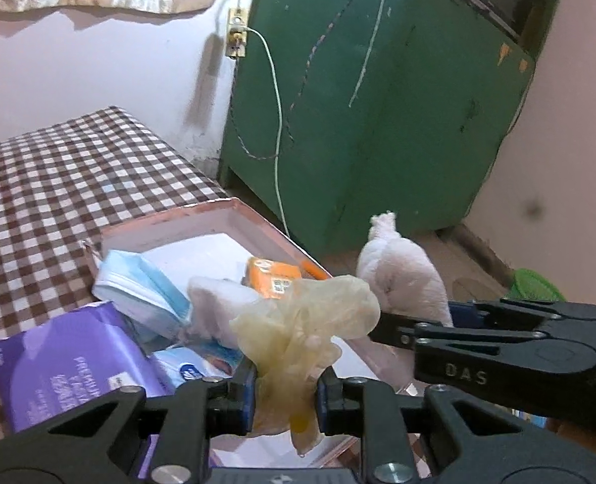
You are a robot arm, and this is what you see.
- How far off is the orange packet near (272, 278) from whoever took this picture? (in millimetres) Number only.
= 347
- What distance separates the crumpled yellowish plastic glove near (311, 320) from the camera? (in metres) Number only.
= 0.127
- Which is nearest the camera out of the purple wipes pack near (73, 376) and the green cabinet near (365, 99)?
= purple wipes pack
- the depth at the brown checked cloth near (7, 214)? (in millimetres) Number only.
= 350
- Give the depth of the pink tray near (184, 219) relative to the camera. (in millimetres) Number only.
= 396
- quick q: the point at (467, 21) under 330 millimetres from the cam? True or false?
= False.
